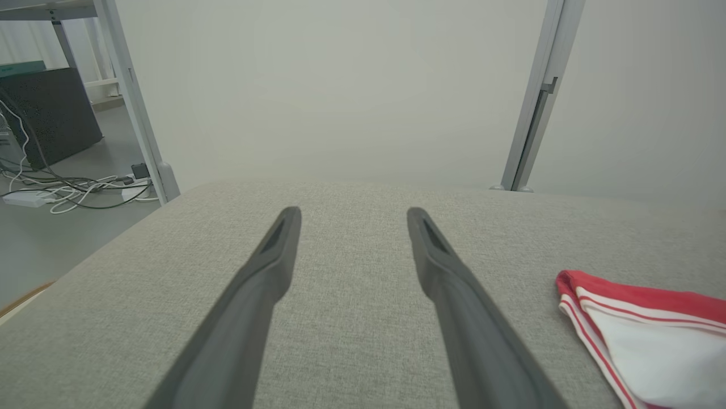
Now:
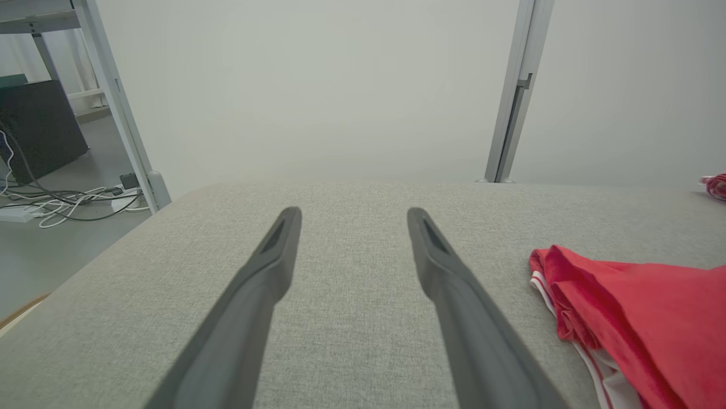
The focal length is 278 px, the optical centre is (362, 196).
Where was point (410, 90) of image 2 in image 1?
[427, 90]
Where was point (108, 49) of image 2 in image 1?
[123, 38]
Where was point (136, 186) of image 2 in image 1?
[146, 176]
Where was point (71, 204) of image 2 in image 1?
[82, 192]
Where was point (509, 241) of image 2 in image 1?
[532, 258]
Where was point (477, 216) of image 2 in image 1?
[497, 227]
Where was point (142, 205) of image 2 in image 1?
[152, 196]
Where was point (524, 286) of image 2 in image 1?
[550, 310]
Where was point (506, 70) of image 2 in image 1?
[529, 72]
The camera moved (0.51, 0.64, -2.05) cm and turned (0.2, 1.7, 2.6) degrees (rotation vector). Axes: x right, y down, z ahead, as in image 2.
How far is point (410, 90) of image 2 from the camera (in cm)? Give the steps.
Match in image 1: (427, 90)
Lens distortion: small
With the camera's turn undone = (427, 90) rotated by (-0.2, -1.7, -2.6) degrees = (413, 89)
Parallax in x = 413 - 410 = 3 px, too small to triangulate
Depth by eye ≈ 67.1 cm
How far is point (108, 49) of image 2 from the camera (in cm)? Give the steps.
Match in image 1: (123, 38)
Lens distortion: too large to triangulate
Depth by eye ≈ 71.2 cm
